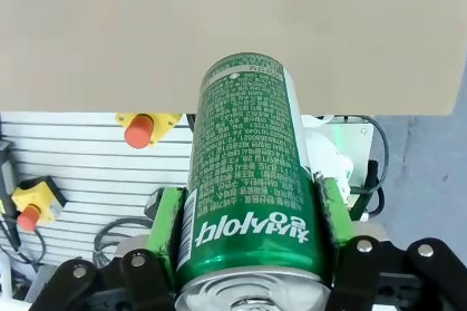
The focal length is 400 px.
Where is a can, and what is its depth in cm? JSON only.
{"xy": [252, 264], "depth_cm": 10.6}
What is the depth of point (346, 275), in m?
0.100
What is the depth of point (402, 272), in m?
0.104
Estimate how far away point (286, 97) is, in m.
0.190
